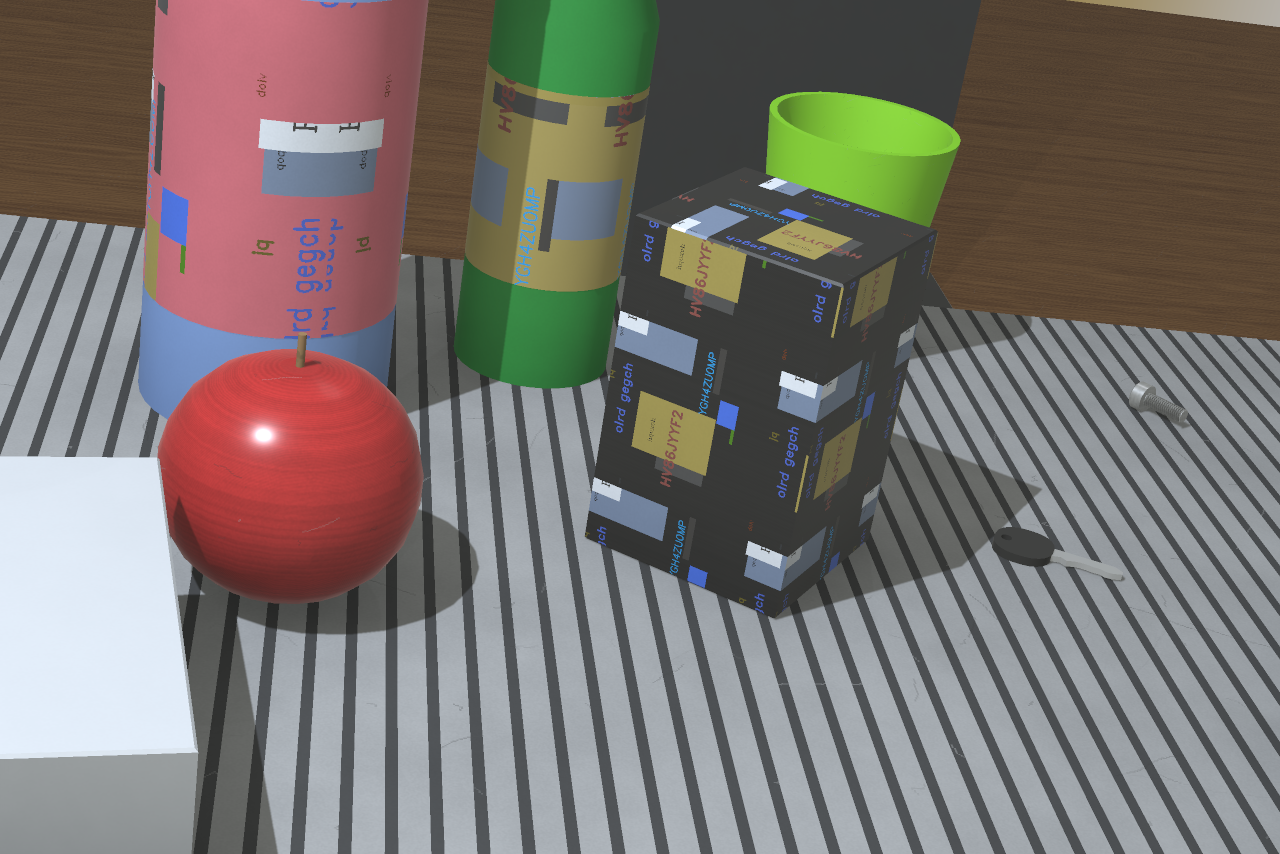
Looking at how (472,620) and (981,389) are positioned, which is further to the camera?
(981,389)

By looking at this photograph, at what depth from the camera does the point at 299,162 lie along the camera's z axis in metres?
0.66

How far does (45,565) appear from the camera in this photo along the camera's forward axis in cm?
50.8

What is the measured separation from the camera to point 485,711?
1.885ft

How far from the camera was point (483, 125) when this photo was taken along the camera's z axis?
748 millimetres

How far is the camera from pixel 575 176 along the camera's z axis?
28.97 inches

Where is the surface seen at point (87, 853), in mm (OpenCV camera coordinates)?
(-123, 95, 454)

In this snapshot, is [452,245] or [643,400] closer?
[643,400]

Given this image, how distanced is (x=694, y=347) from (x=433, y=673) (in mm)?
128

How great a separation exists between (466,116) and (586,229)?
288.6cm

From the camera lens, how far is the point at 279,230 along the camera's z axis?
664mm

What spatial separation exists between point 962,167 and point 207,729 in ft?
10.91

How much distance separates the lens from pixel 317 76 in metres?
0.64

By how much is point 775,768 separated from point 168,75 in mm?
295

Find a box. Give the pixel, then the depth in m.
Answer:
(755, 384), 0.620 m

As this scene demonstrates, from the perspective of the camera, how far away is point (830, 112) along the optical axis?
844 millimetres

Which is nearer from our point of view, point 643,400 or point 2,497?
point 2,497

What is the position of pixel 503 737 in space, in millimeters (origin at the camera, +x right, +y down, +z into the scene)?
(-38, 86, 565)
